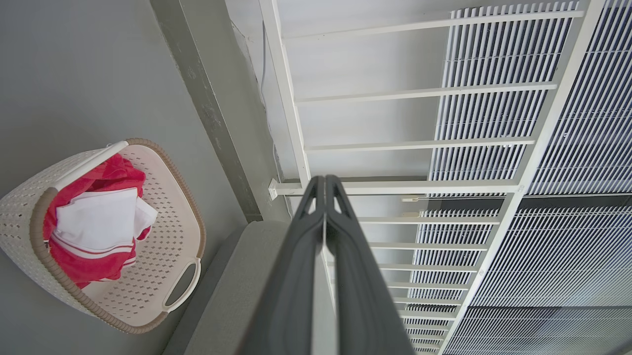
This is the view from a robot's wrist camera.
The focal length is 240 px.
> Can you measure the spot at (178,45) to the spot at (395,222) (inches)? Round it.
40in
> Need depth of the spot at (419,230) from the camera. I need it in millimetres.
1129mm
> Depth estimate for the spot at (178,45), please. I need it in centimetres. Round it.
60cm
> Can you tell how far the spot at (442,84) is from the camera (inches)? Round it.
29in
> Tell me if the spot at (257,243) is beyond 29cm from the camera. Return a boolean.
true
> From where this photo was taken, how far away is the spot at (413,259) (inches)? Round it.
50in
